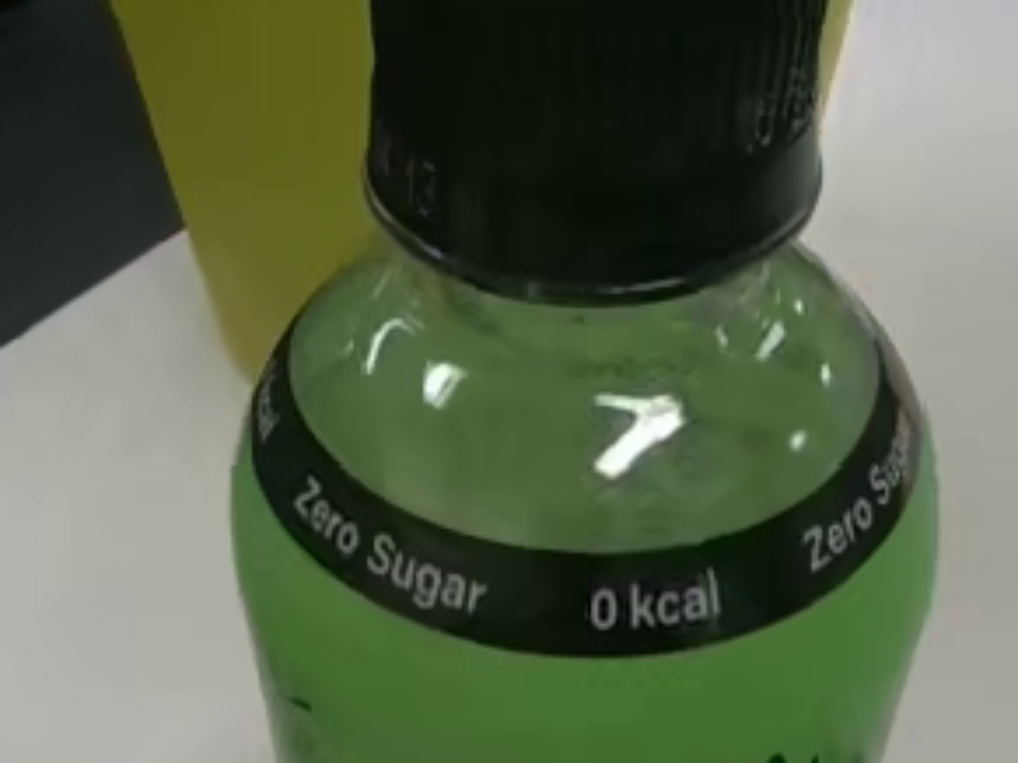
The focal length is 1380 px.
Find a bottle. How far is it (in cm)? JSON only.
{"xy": [585, 593], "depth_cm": 9.8}
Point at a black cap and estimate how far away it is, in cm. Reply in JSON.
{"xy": [585, 50], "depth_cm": 8.1}
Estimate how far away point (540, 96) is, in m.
0.083
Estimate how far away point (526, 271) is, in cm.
9.0
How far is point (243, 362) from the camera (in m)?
0.368
